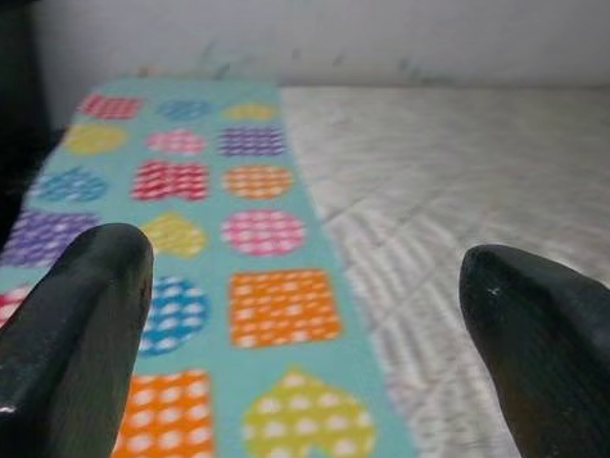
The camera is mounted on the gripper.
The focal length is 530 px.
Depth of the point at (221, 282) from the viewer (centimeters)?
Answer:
68.5 centimeters
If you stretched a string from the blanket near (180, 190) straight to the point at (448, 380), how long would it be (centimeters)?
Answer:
52.7 centimeters
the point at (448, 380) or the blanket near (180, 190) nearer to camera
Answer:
The point at (448, 380)
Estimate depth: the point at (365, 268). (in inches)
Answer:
28.9 inches
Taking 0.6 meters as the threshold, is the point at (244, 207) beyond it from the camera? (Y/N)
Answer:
Y
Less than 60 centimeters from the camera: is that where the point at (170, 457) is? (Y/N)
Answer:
Y
